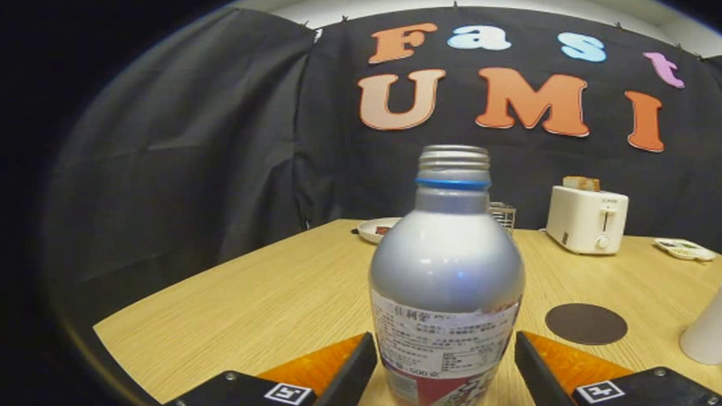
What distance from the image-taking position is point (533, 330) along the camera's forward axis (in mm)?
216

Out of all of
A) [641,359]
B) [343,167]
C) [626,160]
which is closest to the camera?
[641,359]

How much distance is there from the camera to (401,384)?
4.86 inches

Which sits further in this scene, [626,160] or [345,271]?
[626,160]

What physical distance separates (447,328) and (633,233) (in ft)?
3.191

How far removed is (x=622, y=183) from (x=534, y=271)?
63.7cm

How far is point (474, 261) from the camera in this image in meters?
0.099

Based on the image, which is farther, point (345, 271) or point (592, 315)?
point (345, 271)

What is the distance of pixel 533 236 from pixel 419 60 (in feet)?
2.811

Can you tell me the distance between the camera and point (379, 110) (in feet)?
3.443

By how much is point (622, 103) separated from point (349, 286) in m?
1.052

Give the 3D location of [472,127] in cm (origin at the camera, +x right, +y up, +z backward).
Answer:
(36.4, 31.3, -88.0)

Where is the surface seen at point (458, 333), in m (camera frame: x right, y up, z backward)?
(0.039, -0.062, -0.099)

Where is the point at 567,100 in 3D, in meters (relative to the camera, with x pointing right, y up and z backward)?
(0.651, 0.443, -0.697)

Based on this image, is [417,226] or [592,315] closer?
[417,226]

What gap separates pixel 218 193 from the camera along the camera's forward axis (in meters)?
1.010

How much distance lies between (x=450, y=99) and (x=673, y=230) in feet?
3.210

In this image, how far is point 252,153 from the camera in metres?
1.100

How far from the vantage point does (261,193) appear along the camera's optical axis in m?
1.103

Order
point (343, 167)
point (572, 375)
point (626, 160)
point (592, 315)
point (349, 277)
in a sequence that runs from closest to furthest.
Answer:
point (572, 375)
point (592, 315)
point (349, 277)
point (626, 160)
point (343, 167)

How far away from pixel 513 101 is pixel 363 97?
22.83 inches

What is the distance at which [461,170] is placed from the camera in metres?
0.110

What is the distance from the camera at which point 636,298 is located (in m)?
0.221
